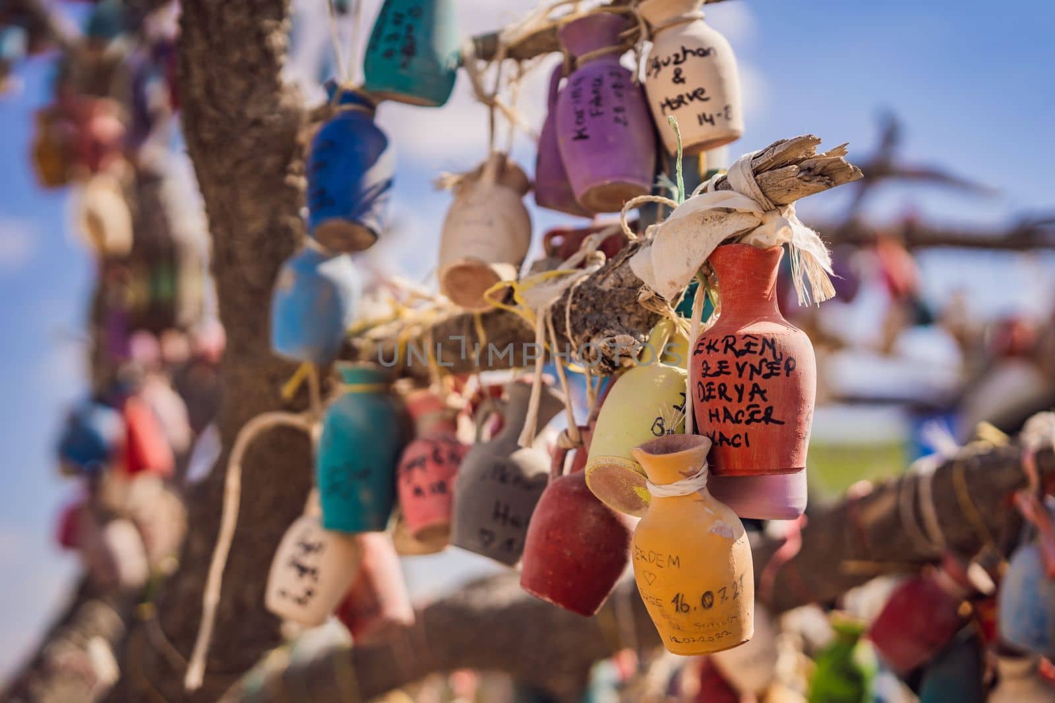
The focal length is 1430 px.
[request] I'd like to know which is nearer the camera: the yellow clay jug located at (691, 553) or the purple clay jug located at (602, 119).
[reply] The yellow clay jug.
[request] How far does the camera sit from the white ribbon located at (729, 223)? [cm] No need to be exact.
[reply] About 61 cm.
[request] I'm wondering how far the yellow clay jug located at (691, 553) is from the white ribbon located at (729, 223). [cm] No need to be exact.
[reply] About 14 cm.
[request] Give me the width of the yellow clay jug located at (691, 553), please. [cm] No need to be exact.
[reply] About 5 cm.
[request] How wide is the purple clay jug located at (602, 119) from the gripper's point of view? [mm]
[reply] About 48 mm.
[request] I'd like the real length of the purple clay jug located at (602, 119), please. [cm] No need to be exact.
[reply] About 11 cm.
